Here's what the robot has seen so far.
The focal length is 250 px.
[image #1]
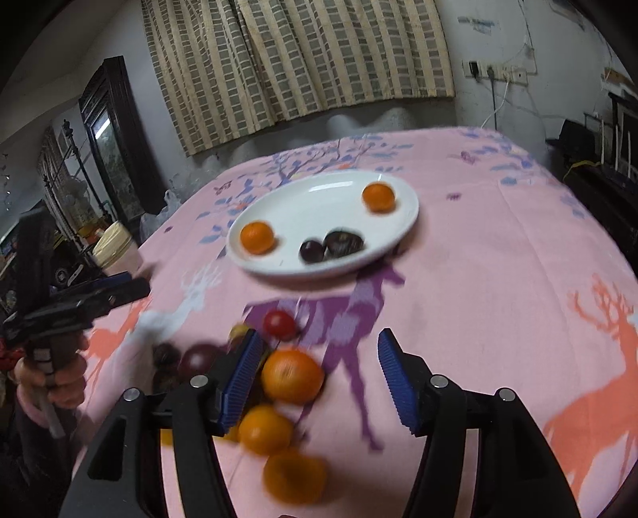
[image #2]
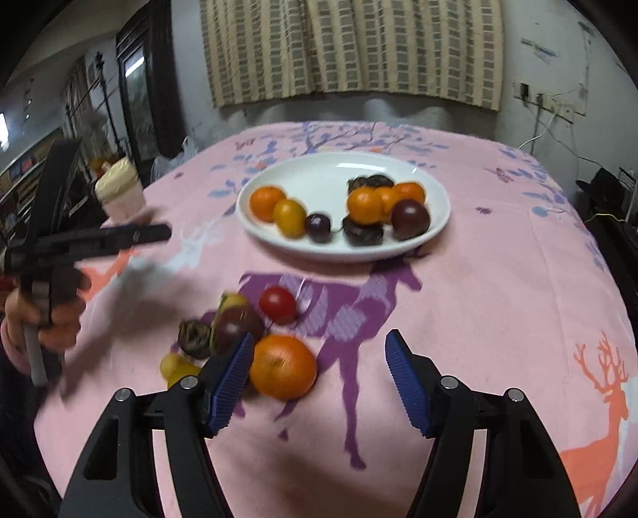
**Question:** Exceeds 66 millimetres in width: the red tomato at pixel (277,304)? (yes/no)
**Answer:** No

